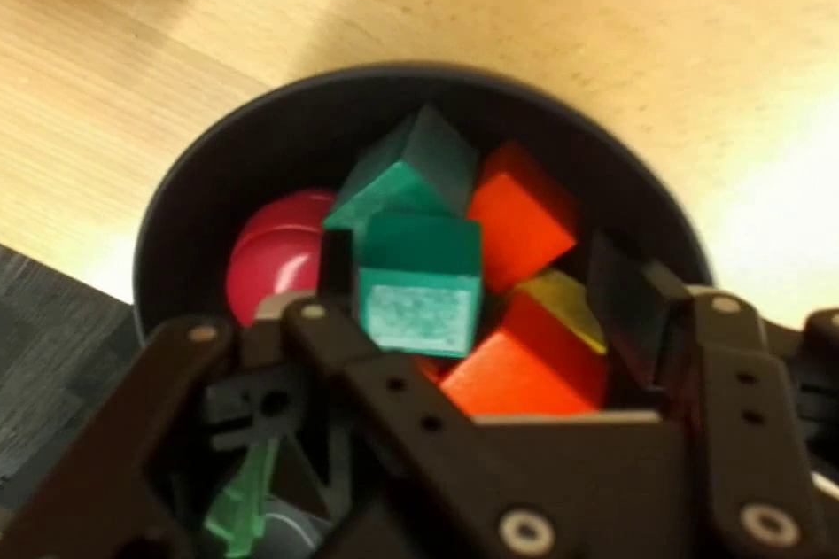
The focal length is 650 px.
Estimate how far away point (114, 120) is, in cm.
26.1
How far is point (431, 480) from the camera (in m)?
0.073
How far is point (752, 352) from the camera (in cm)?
10.3
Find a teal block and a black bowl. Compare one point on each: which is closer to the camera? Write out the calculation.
Teal block: at (421, 250), depth ≈ 18.0 cm
Black bowl: at (283, 148), depth ≈ 21.7 cm
Comparison: 18.0 < 21.7
Closer: teal block
